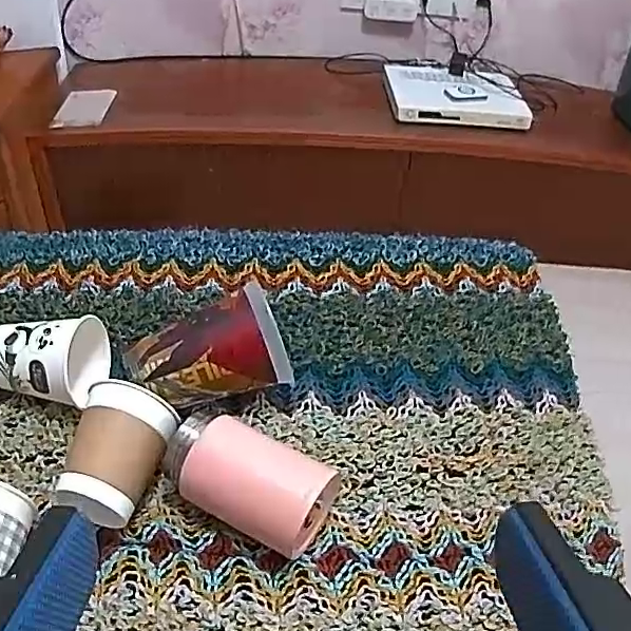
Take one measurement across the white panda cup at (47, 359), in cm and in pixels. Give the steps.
Real span ~ 5.9 cm
Endpoints: (47, 321), (47, 400)
Apparent span = 400 - 321 = 79 px
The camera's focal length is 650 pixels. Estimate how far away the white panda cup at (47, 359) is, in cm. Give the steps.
Distance = focal length * real span / apparent span = 650 * 5.9 / 79 = 48.5 cm
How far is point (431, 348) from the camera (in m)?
0.544
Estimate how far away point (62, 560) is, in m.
0.104
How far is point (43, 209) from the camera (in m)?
1.473
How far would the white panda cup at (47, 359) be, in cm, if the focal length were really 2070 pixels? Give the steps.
Distance = focal length * real span / apparent span = 2070 * 5.9 / 79 = 154.6 cm
